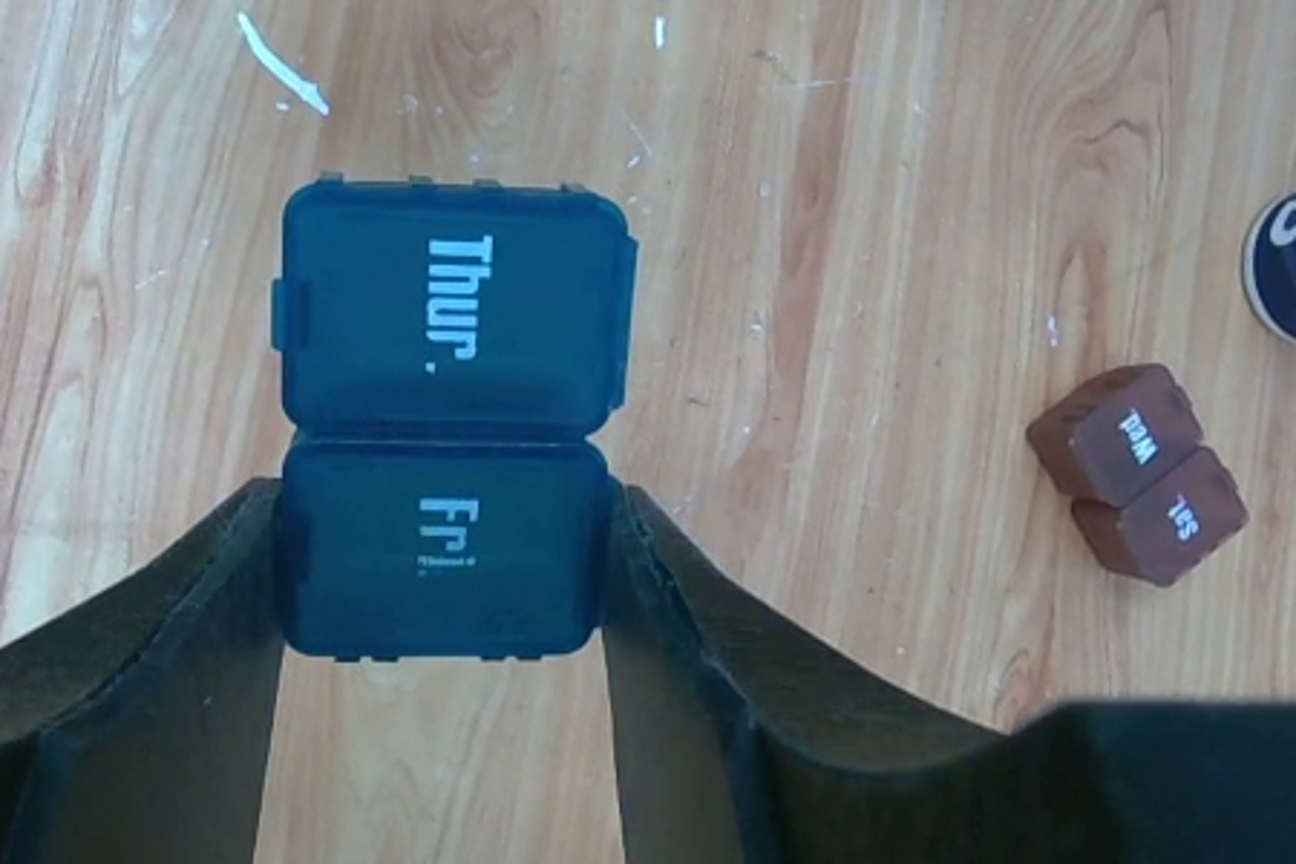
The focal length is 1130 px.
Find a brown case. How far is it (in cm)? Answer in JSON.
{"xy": [1136, 473], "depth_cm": 32.1}
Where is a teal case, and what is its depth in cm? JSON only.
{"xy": [456, 421], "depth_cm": 13.0}
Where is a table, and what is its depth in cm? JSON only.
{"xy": [15, 116], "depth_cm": 28.2}
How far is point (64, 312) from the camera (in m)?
0.283
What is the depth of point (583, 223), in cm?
12.6
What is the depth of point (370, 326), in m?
0.125
